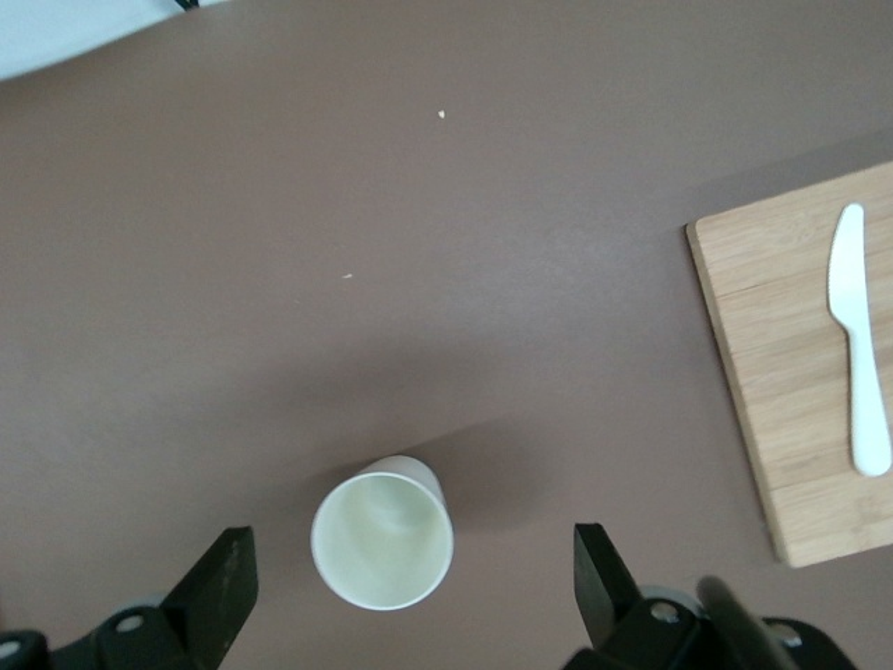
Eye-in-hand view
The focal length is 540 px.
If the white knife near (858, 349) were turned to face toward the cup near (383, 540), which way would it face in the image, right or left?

left

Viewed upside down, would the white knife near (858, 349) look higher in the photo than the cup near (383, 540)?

no

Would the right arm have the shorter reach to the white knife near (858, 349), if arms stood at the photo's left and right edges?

yes

